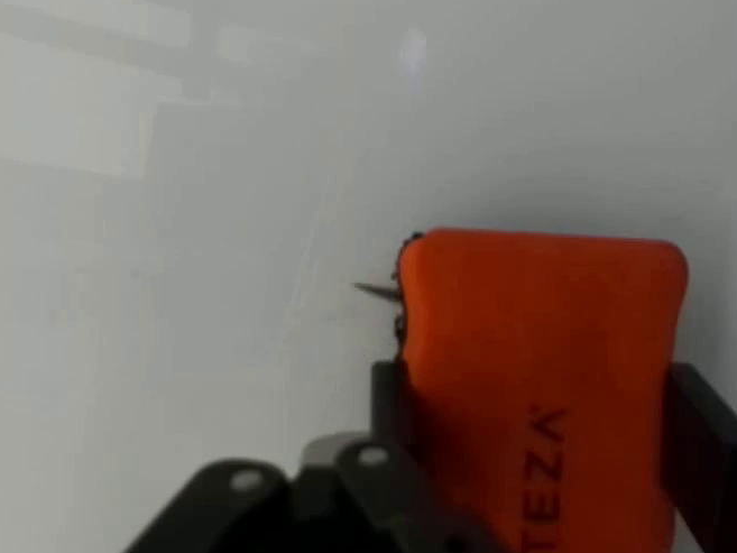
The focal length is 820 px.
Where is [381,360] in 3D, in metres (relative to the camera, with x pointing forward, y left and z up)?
(0.177, -0.003, -0.018)

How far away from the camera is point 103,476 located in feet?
0.532

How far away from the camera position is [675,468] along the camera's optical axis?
5.89 inches

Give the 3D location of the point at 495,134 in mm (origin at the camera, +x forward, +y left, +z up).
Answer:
(182, -28, 31)

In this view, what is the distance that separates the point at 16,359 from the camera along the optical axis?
157mm

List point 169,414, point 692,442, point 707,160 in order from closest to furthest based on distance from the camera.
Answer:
1. point 692,442
2. point 169,414
3. point 707,160

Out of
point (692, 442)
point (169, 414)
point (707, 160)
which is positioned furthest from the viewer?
point (707, 160)

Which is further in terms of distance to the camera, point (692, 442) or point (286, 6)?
point (286, 6)

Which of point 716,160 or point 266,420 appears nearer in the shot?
point 266,420

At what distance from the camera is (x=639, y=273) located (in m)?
0.157

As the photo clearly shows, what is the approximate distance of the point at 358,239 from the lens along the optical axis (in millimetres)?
175

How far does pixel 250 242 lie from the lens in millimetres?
169

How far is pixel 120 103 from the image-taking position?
6.37 inches

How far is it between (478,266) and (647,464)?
50 mm

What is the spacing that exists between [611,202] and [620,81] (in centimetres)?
2.7

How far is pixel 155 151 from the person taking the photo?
0.537 ft

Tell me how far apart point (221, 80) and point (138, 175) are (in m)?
0.025

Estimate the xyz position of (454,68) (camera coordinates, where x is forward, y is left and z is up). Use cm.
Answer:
(17.9, -1.9, 4.4)

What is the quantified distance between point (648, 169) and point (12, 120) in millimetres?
136

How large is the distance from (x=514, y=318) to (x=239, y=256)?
5.7cm

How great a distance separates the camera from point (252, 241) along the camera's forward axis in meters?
0.169

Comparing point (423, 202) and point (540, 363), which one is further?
point (423, 202)

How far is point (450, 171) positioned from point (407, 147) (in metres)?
0.011
